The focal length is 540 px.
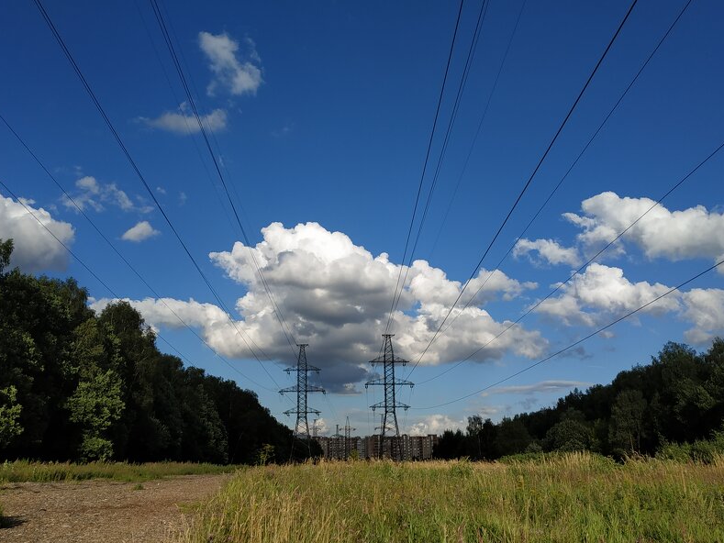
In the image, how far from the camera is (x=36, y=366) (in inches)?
1349

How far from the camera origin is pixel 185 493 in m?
14.3

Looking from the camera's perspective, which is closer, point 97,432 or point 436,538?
point 436,538

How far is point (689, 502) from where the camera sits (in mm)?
8476

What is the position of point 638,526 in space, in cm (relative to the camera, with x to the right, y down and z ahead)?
(355, 329, 675)

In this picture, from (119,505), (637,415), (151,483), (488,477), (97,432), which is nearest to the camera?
(119,505)

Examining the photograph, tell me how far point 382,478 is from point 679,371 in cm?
7756

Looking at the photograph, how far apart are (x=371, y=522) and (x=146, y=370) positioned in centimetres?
5130

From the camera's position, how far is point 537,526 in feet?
21.7

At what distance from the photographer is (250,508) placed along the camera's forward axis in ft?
20.1

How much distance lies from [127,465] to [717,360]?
7712cm

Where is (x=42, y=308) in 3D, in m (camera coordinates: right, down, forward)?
(-25.34, 3.02, 41.74)

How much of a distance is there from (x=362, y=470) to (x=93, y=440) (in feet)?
101

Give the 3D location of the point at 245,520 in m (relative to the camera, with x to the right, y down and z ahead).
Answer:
(-1.29, 2.75, 5.69)

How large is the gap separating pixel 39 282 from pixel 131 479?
93.8ft

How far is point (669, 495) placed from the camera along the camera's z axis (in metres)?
9.18

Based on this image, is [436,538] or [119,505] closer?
[436,538]

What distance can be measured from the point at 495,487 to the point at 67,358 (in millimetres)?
40371

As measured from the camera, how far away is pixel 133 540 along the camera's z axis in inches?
279

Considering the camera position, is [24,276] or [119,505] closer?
[119,505]

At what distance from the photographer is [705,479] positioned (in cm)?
1103

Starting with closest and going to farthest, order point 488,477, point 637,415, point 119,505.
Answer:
point 119,505 < point 488,477 < point 637,415

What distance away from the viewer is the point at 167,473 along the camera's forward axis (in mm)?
24789
